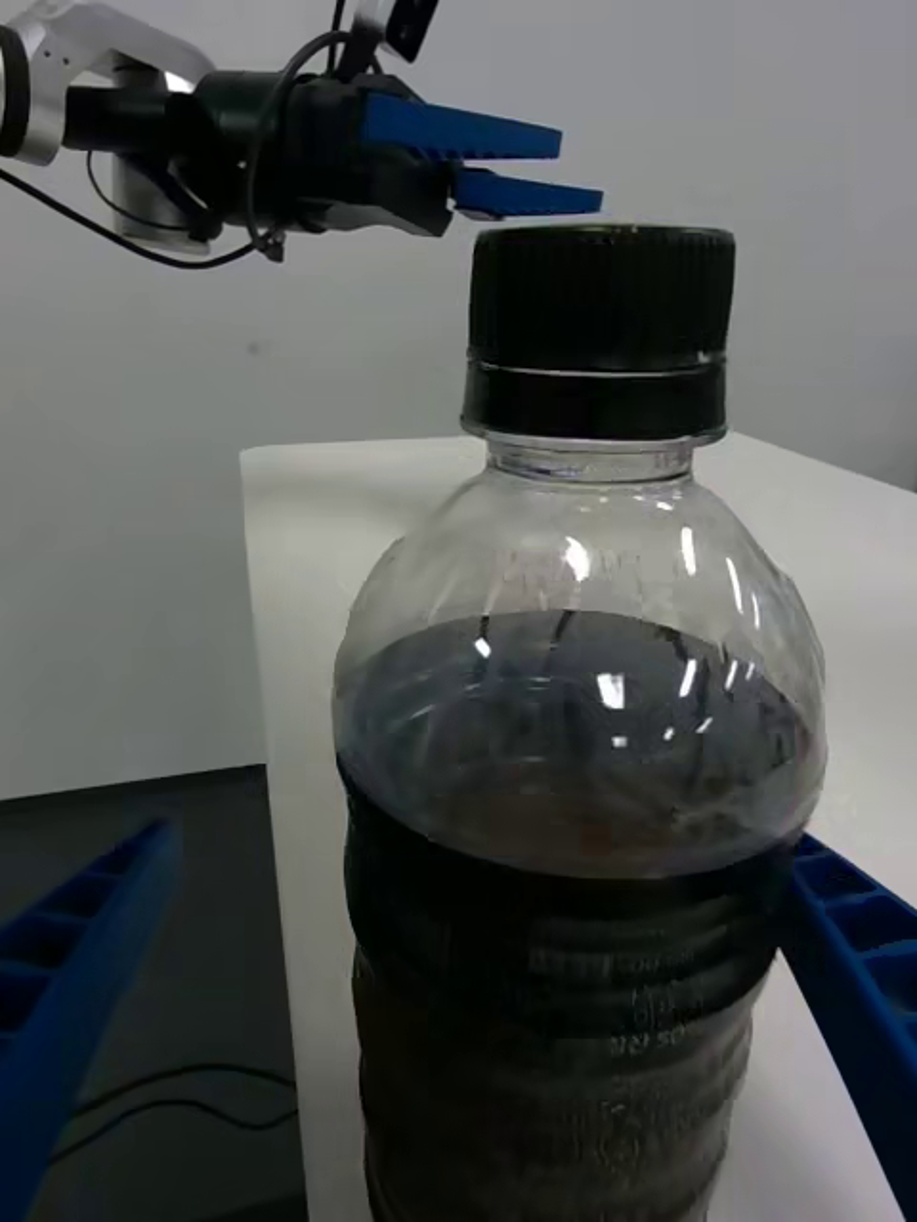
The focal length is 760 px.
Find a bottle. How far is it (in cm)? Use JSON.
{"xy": [581, 757], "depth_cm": 8.1}
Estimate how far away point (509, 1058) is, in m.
0.091
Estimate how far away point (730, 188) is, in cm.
133.0
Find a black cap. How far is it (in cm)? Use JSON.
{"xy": [591, 333], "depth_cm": 7.8}
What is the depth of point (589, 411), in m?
0.079
